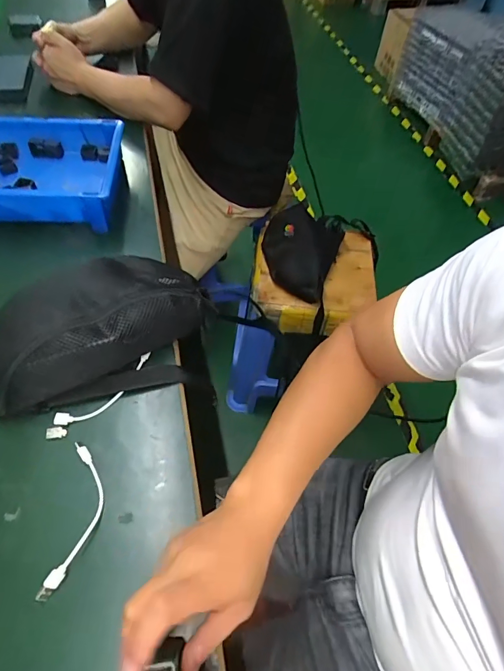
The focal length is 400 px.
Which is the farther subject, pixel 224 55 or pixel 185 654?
pixel 224 55

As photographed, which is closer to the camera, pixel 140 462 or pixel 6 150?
pixel 140 462

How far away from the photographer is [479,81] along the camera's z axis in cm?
149.0

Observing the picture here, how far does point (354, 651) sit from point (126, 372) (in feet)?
1.31

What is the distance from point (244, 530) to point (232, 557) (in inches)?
1.22

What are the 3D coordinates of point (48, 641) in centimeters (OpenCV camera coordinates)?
(-17.4, 26.1, 33.8)

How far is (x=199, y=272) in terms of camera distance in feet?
3.56

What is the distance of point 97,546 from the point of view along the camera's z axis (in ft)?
1.25

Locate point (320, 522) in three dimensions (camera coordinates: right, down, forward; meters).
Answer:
(0.089, 0.244, 0.521)

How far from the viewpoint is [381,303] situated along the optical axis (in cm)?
43.3

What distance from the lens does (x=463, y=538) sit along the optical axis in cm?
30.2

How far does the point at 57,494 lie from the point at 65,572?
0.249 feet

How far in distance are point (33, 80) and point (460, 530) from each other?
1.12 meters

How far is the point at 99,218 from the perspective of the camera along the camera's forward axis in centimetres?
60.4

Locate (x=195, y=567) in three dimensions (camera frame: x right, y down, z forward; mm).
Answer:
(-43, 176, 302)

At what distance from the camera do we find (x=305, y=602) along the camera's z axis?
513 mm

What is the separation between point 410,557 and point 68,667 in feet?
1.03

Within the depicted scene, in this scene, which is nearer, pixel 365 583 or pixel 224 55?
pixel 365 583

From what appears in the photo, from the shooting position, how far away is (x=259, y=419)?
120.4 cm

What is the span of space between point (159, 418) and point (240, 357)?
0.73 m

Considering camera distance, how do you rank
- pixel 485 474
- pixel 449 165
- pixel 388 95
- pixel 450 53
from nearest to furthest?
pixel 485 474
pixel 450 53
pixel 449 165
pixel 388 95

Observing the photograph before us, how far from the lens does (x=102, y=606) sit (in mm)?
360

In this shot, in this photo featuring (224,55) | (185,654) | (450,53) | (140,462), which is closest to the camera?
(185,654)
